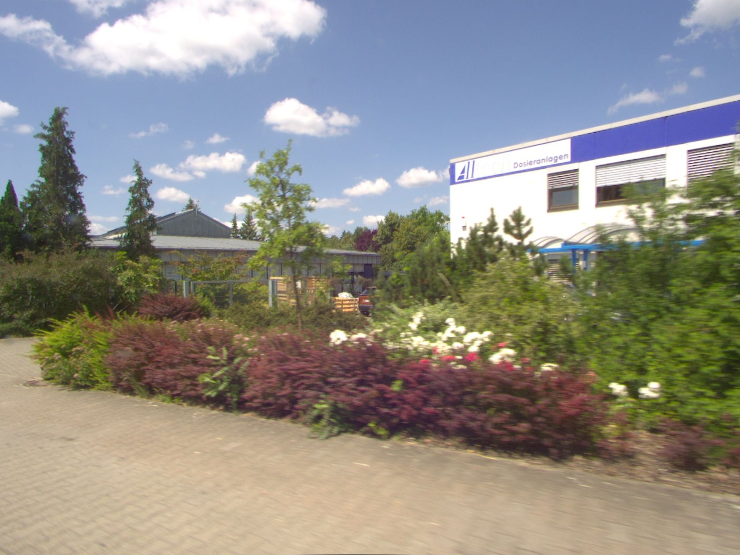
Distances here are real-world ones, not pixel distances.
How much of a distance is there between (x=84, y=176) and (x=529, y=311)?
1922 centimetres

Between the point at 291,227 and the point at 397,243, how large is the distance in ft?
114

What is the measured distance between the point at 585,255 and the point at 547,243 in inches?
52.9

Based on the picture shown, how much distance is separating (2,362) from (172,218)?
26.2 meters

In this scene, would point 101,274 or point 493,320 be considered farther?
point 101,274

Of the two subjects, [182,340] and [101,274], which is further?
[101,274]

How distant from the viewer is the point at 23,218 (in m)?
17.0

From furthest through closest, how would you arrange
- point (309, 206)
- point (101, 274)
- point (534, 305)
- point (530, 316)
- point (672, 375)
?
point (101, 274), point (309, 206), point (534, 305), point (530, 316), point (672, 375)

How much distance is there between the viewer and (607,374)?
224 inches

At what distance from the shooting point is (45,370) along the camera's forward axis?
23.0ft

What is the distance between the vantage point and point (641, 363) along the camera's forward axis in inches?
211

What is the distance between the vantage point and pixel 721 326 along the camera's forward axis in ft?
13.9

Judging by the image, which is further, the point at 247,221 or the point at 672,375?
the point at 247,221

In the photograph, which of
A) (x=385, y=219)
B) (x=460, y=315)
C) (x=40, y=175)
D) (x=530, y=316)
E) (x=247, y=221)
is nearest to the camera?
(x=530, y=316)

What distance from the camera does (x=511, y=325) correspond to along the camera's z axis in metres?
5.71

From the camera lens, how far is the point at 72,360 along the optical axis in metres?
6.59

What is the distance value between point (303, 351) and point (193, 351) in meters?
1.64

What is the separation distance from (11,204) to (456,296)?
18271mm

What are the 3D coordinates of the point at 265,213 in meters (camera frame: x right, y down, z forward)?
(-1.81, -1.05, 7.81)

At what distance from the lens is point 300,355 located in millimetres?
5017

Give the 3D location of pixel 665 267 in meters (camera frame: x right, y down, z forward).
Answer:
(3.43, -0.11, 5.40)

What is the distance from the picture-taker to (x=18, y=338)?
13.4m

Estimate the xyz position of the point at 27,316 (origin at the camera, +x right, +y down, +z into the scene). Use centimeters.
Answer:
(-1087, 119, 1400)
